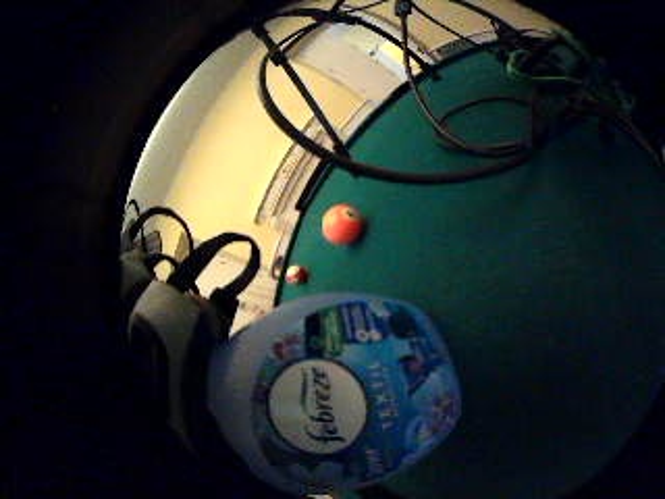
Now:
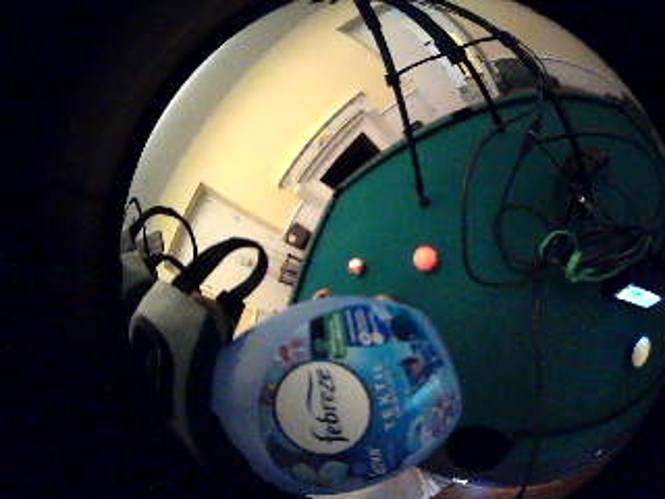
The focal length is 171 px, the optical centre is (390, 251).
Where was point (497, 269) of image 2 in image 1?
[448, 194]
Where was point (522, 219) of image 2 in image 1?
[470, 120]
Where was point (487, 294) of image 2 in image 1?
[439, 246]
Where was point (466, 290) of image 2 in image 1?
[401, 254]
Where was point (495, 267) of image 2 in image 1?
[444, 192]
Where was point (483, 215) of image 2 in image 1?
[416, 147]
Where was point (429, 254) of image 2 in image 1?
[334, 215]
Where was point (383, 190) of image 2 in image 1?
[330, 189]
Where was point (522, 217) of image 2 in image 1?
[469, 119]
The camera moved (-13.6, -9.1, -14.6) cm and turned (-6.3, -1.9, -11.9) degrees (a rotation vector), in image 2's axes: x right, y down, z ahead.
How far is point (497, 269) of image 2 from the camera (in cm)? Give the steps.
Match in image 1: (448, 194)
Lens distortion: too large to triangulate
Depth by eye: about 28.7 cm
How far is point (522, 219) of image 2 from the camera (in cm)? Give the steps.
Match in image 1: (470, 120)
Lens distortion: too large to triangulate
Depth by eye: about 28.2 cm
